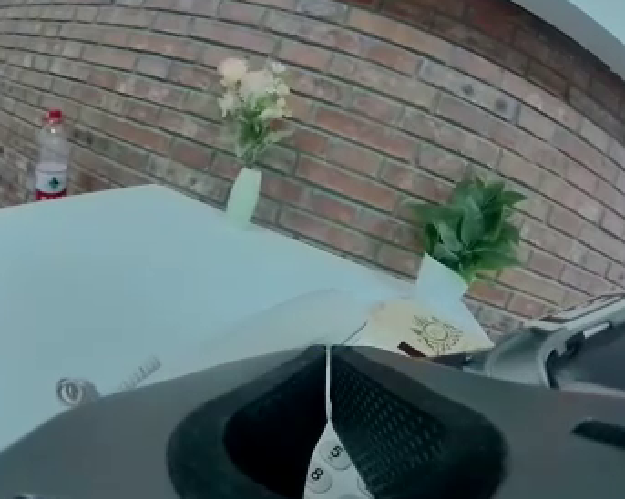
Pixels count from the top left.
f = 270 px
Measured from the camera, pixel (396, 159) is 54.8 cm away.
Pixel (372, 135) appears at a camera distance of 54.0 cm.
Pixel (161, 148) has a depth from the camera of 60.8 cm.
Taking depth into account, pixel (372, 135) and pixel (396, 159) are 7.2 cm apart.
